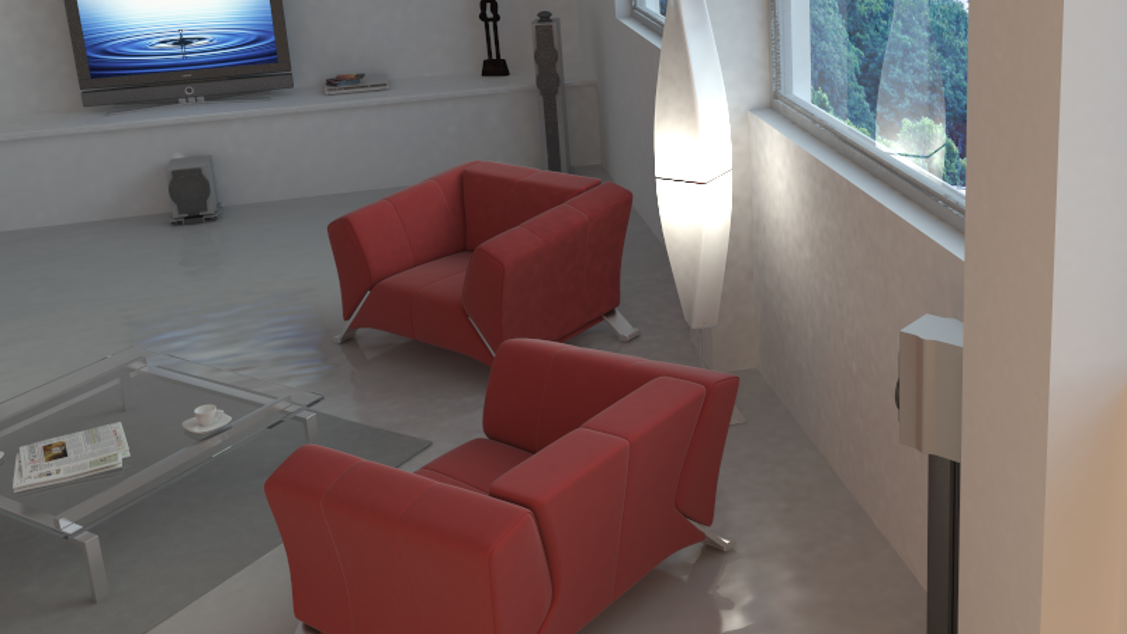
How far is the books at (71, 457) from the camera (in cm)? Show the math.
Edge pixels: (14, 470), (128, 442)
Physical size: about 42.2 cm
Size in the image = sqrt((128 - 14)^2 + (470 - 442)^2) = 117 px
Focal length: about 1250 px
Distance from the camera = focal length * physical size / size in the image = 1250 * 42.2 / 117 = 450.9 cm
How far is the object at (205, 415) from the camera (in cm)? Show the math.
Edge pixels: (182, 422), (231, 421)
Physical size: about 18.2 cm
Size in the image = sqrt((231 - 182)^2 + (422 - 421)^2) = 49 px
Distance from the camera = focal length * physical size / size in the image = 1250 * 18.2 / 49 = 464.3 cm
